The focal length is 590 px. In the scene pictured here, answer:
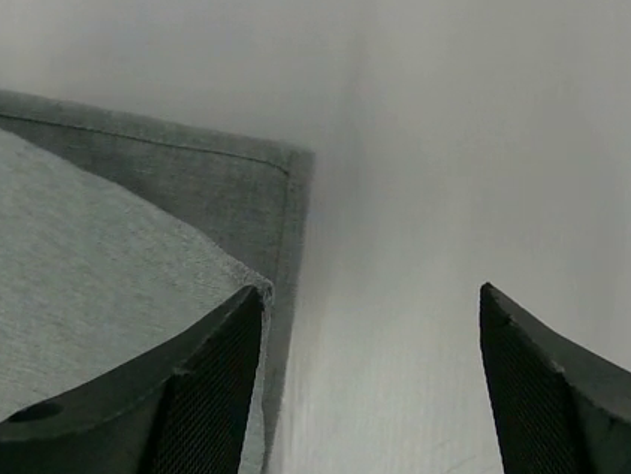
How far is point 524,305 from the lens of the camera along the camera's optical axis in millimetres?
284

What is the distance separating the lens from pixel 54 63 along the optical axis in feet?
0.794

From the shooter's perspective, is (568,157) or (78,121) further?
(568,157)

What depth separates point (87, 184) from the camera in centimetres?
24.7

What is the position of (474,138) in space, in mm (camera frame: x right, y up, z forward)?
(76, 47, 272)

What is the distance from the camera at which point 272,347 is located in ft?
0.869

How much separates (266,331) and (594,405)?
0.668 ft

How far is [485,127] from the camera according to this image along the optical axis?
0.273 meters

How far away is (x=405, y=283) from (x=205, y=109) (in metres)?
0.119

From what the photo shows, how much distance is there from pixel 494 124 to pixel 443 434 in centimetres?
15.1

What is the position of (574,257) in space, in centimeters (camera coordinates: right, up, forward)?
(13.2, -1.1, 28.6)

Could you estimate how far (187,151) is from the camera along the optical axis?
0.252 meters

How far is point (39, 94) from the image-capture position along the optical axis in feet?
0.794

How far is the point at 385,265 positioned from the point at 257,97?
95 mm

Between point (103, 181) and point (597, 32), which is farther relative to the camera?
point (597, 32)

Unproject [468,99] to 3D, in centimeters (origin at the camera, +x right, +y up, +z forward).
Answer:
(7.3, 6.6, 27.0)

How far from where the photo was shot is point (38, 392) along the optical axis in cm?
25.2

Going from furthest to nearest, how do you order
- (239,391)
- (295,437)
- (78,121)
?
(295,437) > (78,121) > (239,391)

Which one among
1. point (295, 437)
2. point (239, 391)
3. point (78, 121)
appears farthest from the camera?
point (295, 437)

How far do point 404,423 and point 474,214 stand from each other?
10.5 centimetres

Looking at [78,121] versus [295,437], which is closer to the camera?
[78,121]

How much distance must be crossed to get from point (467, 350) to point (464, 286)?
3.1cm

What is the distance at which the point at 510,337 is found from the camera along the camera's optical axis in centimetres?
10.8
